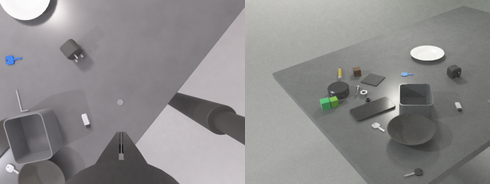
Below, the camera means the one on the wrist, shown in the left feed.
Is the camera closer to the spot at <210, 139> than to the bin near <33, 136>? Nope
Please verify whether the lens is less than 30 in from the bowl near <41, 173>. Yep
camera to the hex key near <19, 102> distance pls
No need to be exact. 46 cm
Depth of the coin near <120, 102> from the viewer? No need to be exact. 45 cm
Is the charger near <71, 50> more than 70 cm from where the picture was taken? Nope
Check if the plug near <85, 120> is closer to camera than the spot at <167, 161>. Yep
